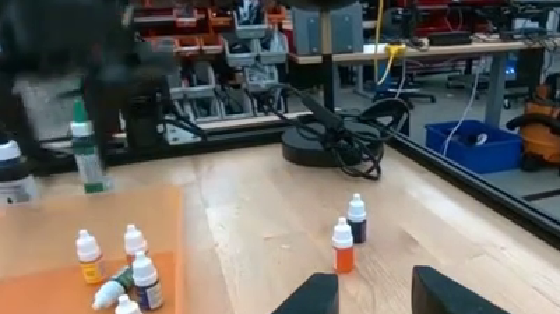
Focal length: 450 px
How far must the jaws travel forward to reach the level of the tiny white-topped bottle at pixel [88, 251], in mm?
245

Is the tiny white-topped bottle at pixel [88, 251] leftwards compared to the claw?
yes

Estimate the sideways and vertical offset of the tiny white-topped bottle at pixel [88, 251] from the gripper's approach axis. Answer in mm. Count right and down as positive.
[-217, 113]

